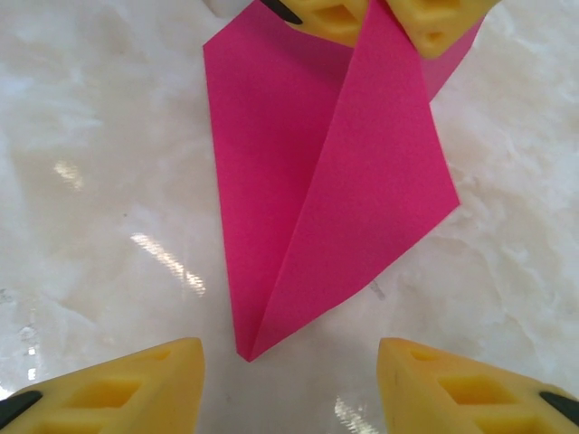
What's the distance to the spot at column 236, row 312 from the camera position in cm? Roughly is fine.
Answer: 13 centimeters.
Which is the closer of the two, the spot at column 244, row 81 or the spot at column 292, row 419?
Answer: The spot at column 292, row 419.
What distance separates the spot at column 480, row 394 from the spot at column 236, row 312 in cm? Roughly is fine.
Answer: 9 centimeters.
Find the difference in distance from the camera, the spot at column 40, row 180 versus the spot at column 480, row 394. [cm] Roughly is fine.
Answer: 6 centimeters.
